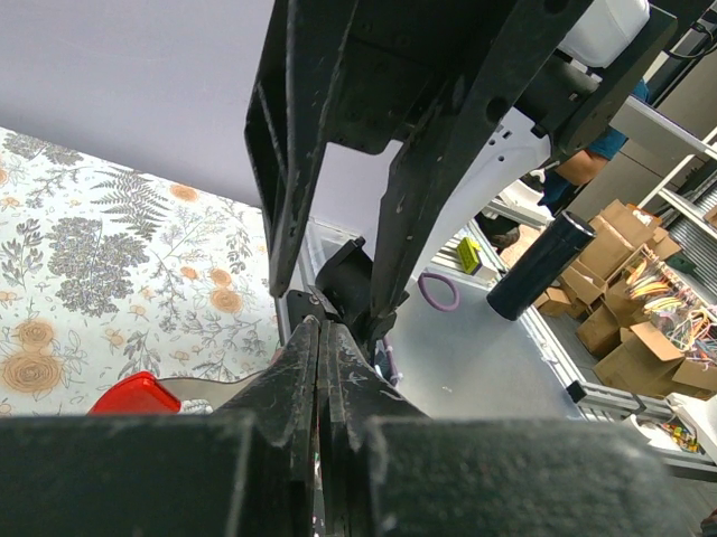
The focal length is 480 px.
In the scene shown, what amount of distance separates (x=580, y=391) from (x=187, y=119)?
736 millimetres

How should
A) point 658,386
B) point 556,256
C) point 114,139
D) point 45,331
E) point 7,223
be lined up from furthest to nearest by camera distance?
point 658,386, point 556,256, point 114,139, point 7,223, point 45,331

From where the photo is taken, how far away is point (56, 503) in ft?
0.09

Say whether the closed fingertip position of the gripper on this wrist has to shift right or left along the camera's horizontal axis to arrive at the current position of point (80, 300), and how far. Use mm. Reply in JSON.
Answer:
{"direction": "left", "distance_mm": 263}

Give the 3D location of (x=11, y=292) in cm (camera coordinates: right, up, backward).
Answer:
(-31.9, -2.2, -42.2)

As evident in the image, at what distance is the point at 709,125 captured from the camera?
3647mm

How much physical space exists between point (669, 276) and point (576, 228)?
9.470ft

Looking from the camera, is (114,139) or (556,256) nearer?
(114,139)

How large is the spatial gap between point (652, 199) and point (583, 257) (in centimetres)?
102.7

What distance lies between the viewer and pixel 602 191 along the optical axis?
4067 millimetres

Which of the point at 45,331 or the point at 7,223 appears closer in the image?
the point at 45,331

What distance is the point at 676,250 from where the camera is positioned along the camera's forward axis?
360.1cm

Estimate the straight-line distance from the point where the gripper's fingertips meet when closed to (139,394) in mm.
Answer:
63

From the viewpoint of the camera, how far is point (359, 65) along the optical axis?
0.566ft

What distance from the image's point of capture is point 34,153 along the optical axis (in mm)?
584

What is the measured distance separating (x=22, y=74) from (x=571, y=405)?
2.998ft

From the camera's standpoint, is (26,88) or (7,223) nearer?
(7,223)

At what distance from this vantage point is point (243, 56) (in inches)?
25.10

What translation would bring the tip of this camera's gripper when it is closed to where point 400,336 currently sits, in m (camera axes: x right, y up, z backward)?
(0.069, -0.075, -0.534)

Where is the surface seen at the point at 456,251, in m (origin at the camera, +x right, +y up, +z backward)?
(0.204, 0.036, -1.027)

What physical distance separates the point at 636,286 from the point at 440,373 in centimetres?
297.7

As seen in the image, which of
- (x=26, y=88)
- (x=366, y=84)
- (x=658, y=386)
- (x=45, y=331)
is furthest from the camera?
(x=658, y=386)

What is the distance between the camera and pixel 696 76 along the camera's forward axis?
3.49 meters

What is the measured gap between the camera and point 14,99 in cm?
59.7

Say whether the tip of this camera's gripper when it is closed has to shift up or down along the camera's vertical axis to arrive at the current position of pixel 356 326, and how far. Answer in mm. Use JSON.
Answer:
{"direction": "down", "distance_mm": 36}

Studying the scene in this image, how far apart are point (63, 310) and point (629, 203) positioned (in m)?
4.49

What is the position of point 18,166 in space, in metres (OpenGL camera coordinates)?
(-0.409, 0.123, -0.553)
